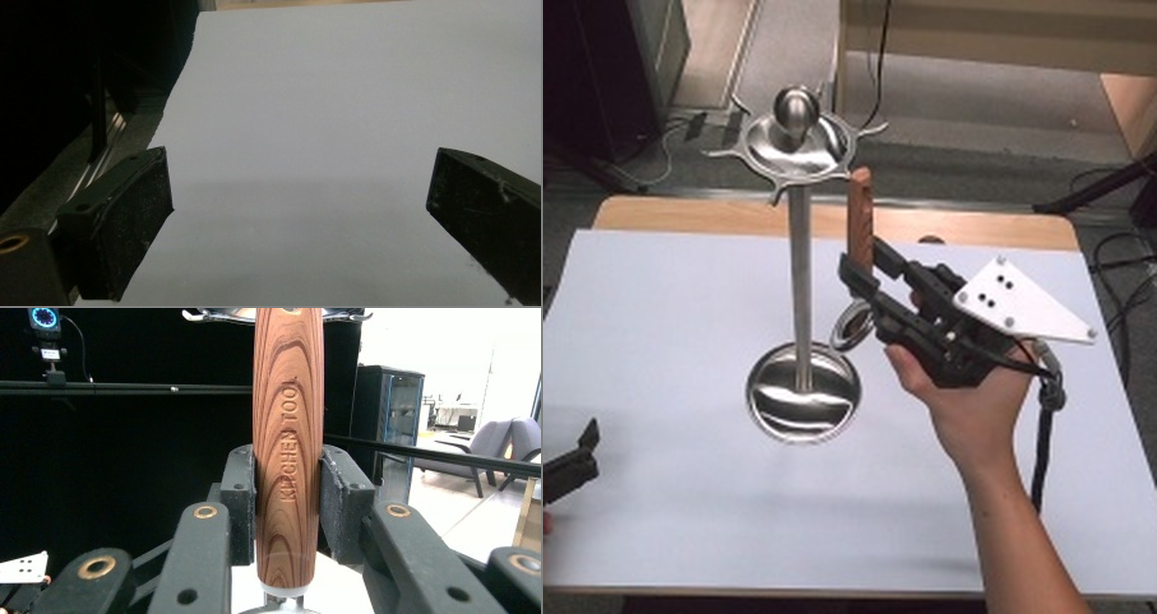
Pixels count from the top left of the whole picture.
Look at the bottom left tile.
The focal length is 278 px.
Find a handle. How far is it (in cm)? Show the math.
Pixel: (287, 450)
Opposite edges: (254, 452), (320, 452)
Apparent size = 320 − 254 = 66 px
Actual size ≈ 2.3 cm
Distance from the camera = focal length × actual size / apparent size = 278 × 2.3 / 66 = 9.7 cm
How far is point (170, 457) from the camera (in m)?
1.120
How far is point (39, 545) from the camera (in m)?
0.904
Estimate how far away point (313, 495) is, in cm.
10.1
